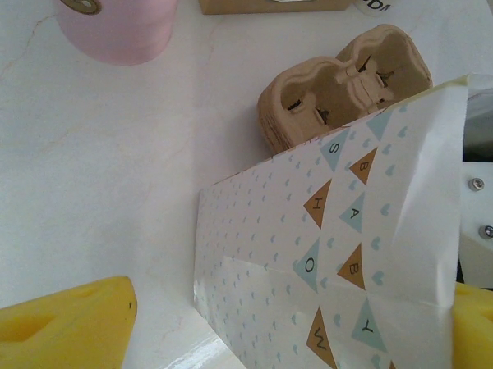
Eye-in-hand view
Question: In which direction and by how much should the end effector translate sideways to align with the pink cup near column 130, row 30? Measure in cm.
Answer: left by 11

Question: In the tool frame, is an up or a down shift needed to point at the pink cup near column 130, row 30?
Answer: up

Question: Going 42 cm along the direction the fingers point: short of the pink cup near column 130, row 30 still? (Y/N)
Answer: N

